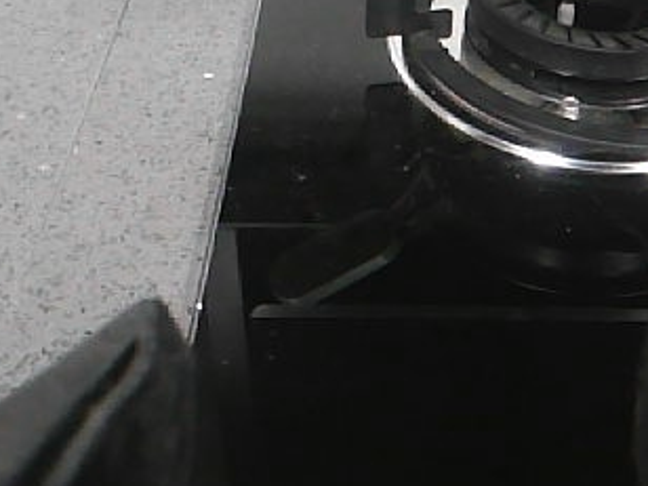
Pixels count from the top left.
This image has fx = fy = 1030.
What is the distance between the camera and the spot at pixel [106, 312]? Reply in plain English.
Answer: Depth: 35.1cm.
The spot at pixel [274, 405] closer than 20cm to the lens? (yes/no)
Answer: No
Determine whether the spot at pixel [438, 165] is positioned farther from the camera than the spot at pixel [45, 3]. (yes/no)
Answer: No
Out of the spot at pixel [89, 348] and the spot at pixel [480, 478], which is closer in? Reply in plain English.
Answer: The spot at pixel [89, 348] sits closer.
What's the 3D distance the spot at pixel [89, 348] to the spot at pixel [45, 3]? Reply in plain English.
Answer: 41.1cm
